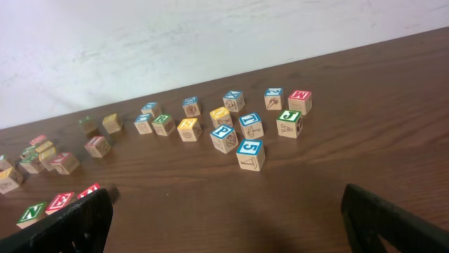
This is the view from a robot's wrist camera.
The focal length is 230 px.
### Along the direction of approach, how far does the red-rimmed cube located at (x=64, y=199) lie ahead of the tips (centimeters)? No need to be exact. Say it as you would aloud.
Seventeen centimetres.

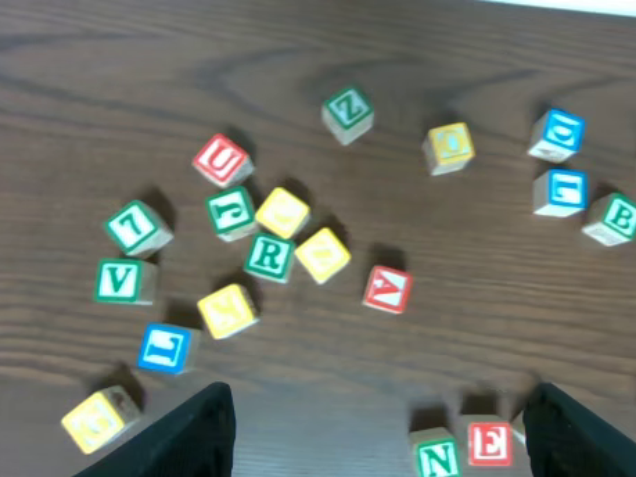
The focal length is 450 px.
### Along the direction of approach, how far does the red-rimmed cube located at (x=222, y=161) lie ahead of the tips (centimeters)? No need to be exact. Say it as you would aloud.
Twenty-six centimetres.

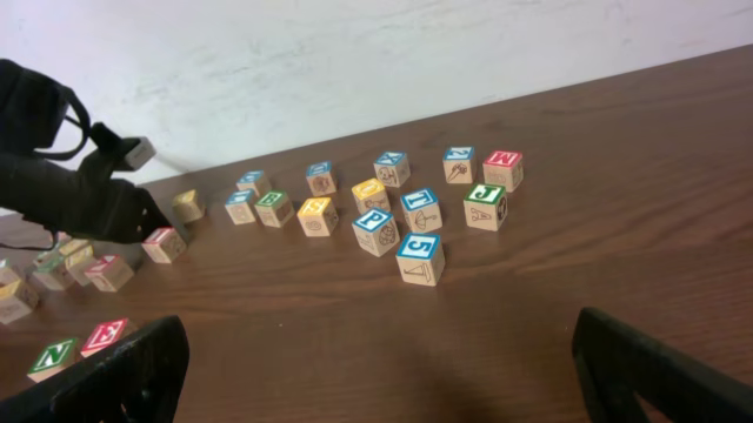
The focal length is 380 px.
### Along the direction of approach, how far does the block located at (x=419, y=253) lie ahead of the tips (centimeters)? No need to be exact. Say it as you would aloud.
Nineteen centimetres.

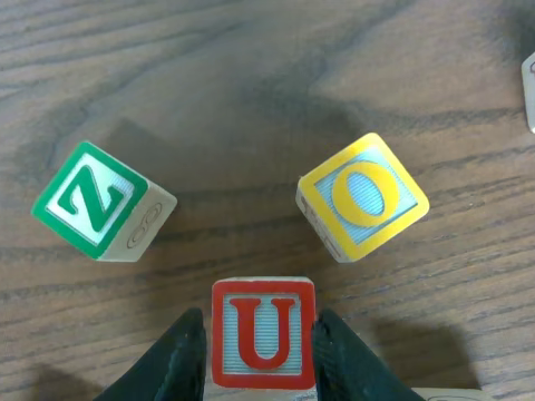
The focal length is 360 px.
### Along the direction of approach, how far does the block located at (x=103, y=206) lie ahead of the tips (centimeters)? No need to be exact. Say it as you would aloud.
Three centimetres.

